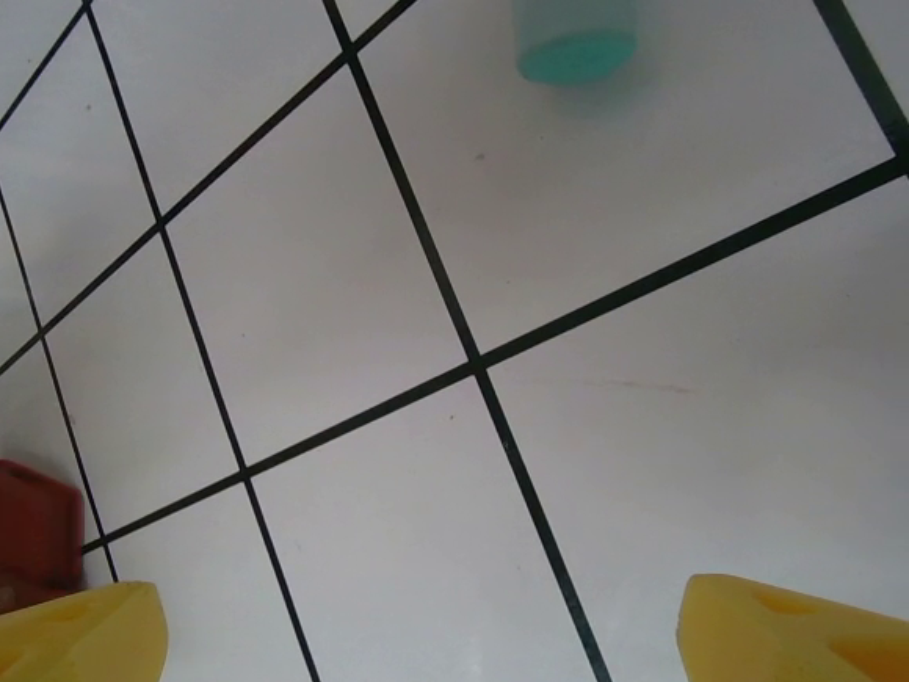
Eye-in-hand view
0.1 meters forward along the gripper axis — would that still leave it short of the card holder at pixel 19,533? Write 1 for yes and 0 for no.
1
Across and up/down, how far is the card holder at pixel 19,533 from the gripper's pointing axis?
18 centimeters left / 12 centimeters down
